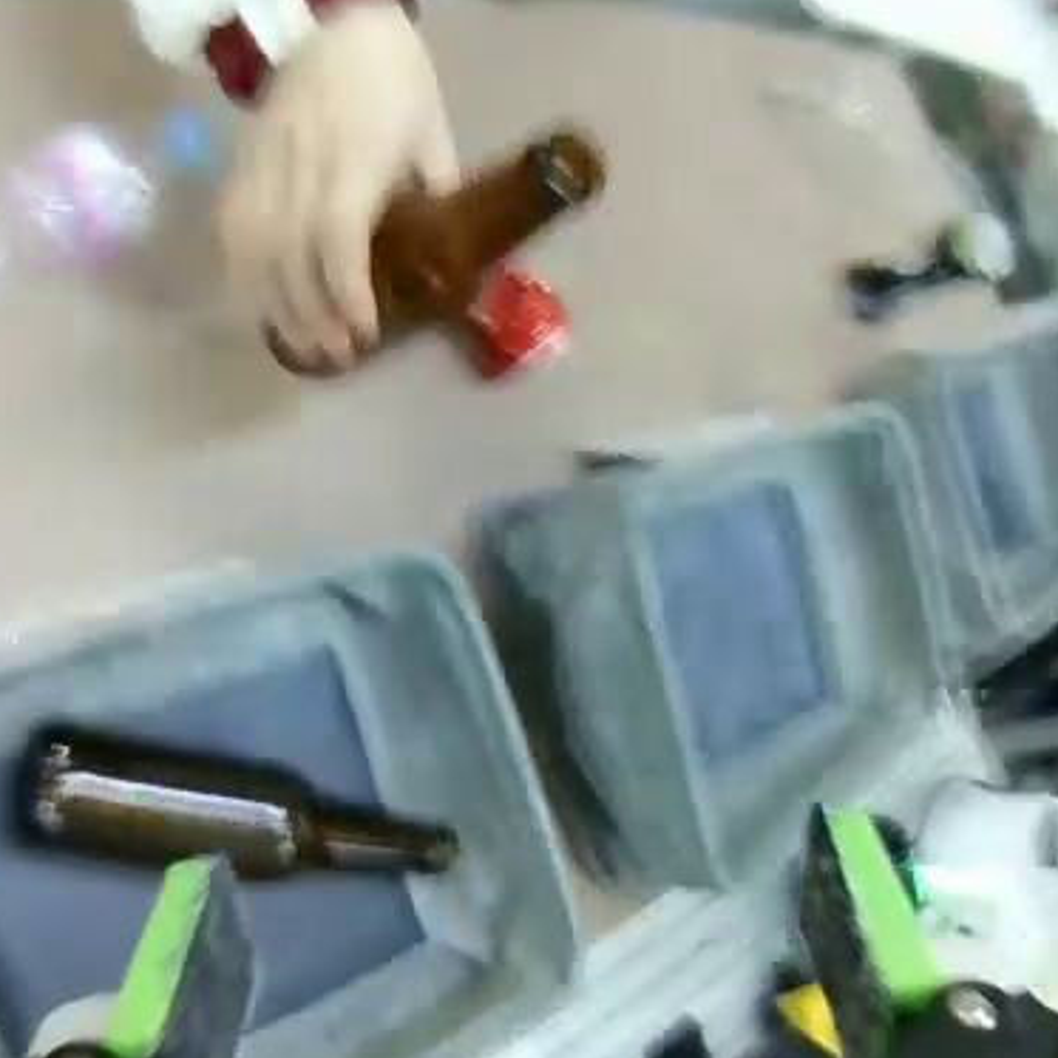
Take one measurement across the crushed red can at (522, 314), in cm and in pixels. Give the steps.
True size ≈ 5.0 cm
Opposite edges: (475, 336), (558, 299)
Apparent size = √((558 − 475)² + (336 − 299)²) = 91 px
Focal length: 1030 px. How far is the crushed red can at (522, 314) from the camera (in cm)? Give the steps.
Depth = focal length × true size / apparent size = 1030 × 5.0 / 91 = 56.6 cm
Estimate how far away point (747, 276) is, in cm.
72.6
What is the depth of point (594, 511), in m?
0.486
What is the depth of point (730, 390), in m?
0.690
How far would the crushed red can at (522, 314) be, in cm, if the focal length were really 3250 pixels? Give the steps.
Depth = focal length × true size / apparent size = 3250 × 5.0 / 91 = 178.6 cm
